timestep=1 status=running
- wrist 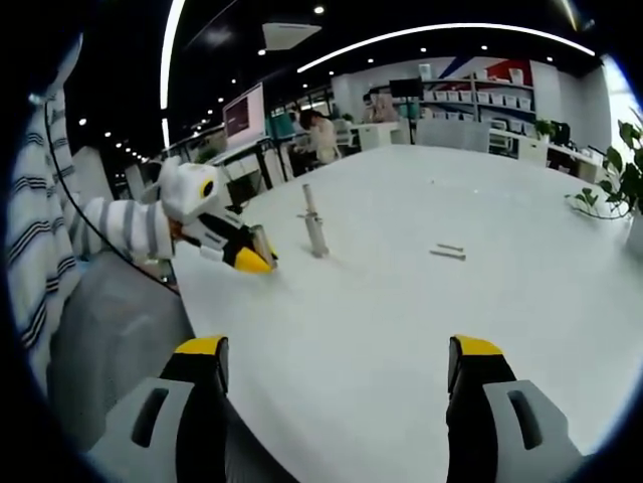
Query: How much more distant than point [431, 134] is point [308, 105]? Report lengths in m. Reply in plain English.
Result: Around 3.94 meters, I think.
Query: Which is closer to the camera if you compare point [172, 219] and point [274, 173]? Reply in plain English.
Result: The closer one is point [172, 219].
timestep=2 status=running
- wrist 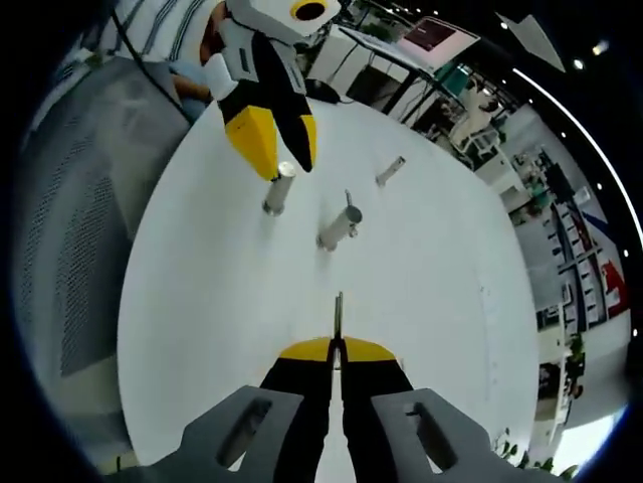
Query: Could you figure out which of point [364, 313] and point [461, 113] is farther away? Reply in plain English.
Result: Farther: point [461, 113]
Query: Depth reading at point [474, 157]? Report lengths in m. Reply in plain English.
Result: It's about 2.74 meters away.
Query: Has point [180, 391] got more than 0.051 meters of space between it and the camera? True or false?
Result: True.
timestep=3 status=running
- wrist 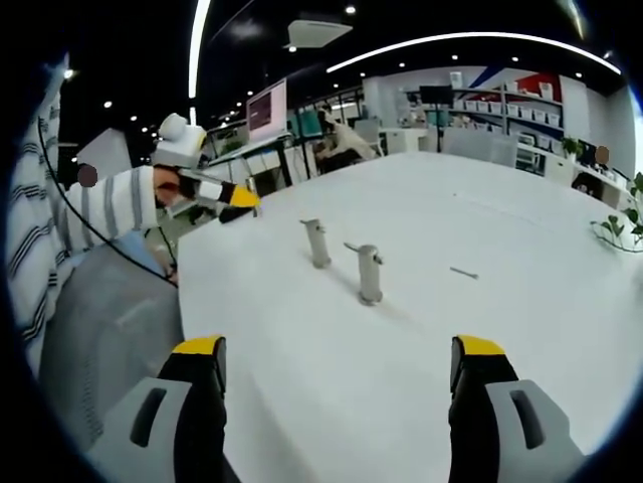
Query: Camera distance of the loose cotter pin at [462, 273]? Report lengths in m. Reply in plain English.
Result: It's roughly 0.23 meters from the lens.
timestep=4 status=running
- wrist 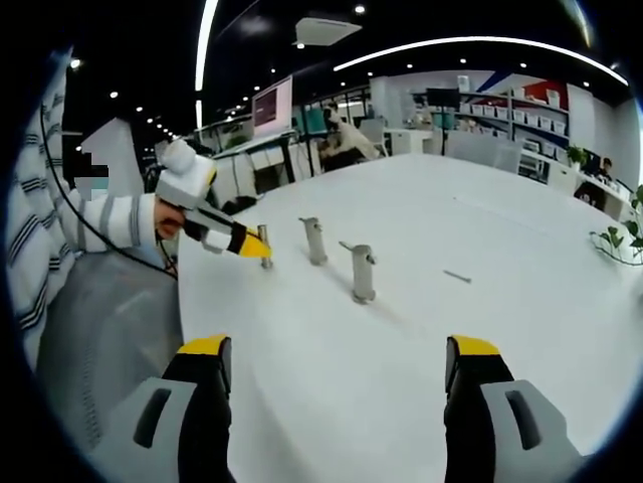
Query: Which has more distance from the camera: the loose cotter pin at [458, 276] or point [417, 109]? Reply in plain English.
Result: Point [417, 109], I'd say.
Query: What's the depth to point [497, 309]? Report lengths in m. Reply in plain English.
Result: The camera is 0.18 meters from point [497, 309].
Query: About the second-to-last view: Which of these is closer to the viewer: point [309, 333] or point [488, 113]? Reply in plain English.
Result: Point [309, 333] is the nearer one.
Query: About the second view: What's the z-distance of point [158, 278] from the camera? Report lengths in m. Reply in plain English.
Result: It's about 0.15 meters away.
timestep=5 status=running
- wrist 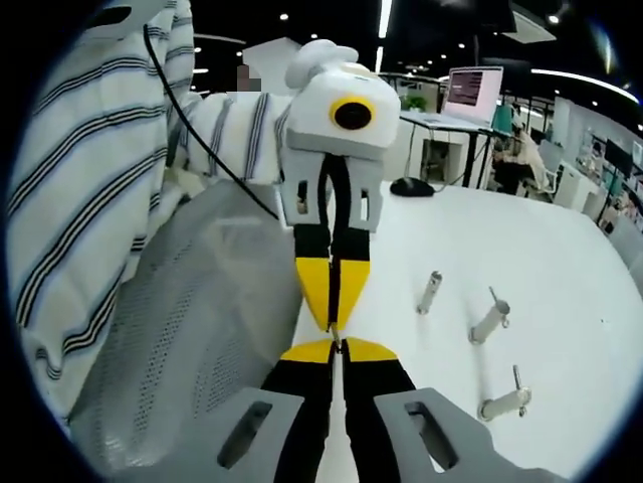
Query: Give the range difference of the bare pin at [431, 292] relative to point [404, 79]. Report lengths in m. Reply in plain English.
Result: My estimate is -3.40 meters.
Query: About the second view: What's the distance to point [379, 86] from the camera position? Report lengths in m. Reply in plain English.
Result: Somewhere near 1.71 meters.
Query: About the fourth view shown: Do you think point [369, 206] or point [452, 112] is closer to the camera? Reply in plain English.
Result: Point [369, 206] is closest.
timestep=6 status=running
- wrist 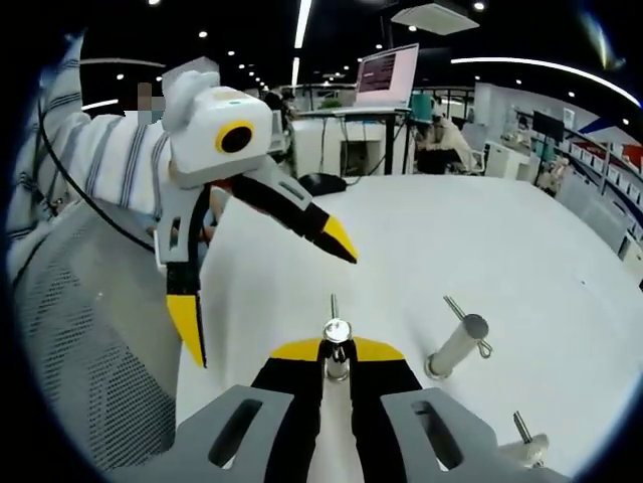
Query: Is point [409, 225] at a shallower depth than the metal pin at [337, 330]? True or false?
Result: False.
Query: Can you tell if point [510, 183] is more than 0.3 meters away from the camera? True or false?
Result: True.
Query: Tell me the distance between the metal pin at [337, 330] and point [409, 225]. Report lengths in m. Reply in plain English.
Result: Roughly 0.25 meters.
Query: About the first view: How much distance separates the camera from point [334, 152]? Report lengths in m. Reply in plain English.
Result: About 2.45 meters from the camera.
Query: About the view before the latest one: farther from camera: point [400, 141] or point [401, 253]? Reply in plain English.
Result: Point [400, 141], by depth.
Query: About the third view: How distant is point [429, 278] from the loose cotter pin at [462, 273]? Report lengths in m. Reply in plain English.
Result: About 0.05 meters.
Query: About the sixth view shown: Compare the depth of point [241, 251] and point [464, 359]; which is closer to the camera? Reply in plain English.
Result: I'd say point [464, 359].
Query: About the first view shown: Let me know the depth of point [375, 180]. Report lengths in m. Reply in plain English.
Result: I'd say 0.57 meters.
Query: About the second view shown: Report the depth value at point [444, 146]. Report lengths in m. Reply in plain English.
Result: 2.06 meters from the camera.
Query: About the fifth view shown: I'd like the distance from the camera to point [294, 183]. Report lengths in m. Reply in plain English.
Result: Approximately 0.14 meters.
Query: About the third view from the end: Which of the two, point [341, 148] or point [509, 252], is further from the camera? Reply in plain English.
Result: My answer is point [341, 148].
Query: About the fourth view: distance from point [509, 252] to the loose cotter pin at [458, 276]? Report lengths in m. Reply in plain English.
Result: Looks like 0.13 meters.
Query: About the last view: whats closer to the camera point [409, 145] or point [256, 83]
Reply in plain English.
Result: Point [409, 145] is closer to the camera.
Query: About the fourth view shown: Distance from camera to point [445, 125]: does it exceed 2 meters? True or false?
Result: True.
